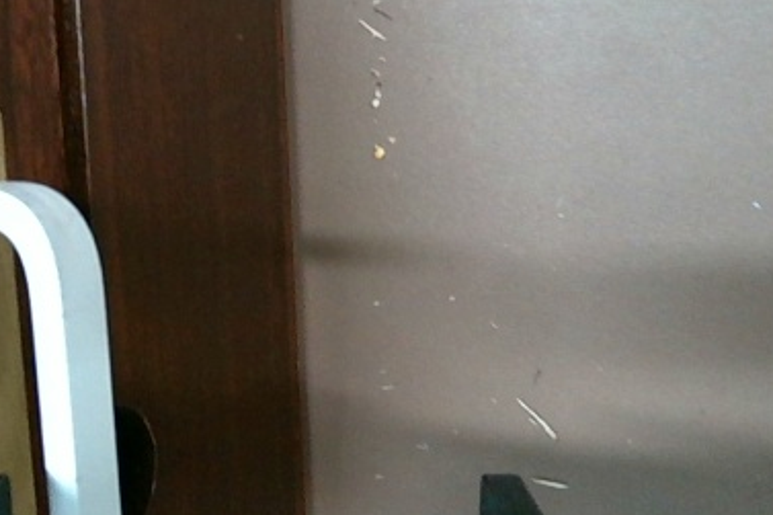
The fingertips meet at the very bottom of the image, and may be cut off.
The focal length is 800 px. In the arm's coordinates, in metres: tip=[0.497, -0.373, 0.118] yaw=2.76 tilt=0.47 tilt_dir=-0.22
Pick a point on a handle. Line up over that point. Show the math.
Handle: pixel (76, 401)
Where the gripper would land: (433, 325)
Gap right in the image ≈ -0.020 m
Gap up in the image ≈ 0.030 m (measured in the arm's xy plane; from this camera angle, the point appears below the landing spot)
Image right, in the arm's axes = (cos(yaw), sin(yaw)) = (cos(2.76), sin(2.76)) = (-0.928, 0.372)
Image up, in the arm's axes = (-sin(yaw), cos(yaw)) = (-0.372, -0.928)
Move = gap right · image right + gap up · image up = -0.020 · (-0.928, 0.372) + 0.030 · (-0.372, -0.928) = (0.007, -0.035) m
Target = tip + move = (0.497, -0.373) + (0.007, -0.035) = (0.504, -0.408) m
Distance to move = √(0.007² + (-0.035)²) = 0.036 m
Already lined up (within 0.02 m)? 0.036 ≥ 0.02, so no
